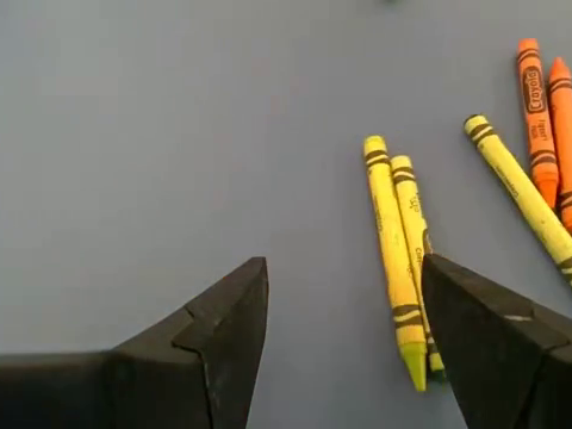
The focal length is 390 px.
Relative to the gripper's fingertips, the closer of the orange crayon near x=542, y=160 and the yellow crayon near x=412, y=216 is the yellow crayon.
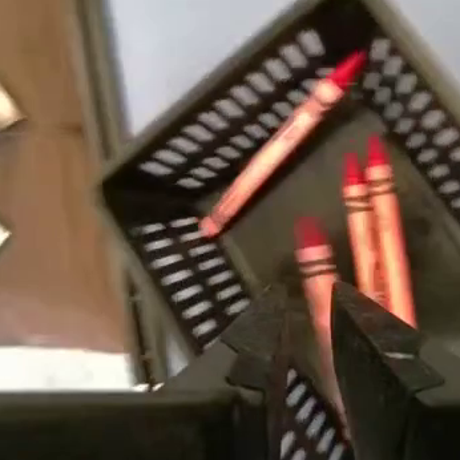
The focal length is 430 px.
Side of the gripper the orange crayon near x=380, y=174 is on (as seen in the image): right
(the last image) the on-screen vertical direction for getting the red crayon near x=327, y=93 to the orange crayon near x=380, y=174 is down
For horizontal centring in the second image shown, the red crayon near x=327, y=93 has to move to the left.
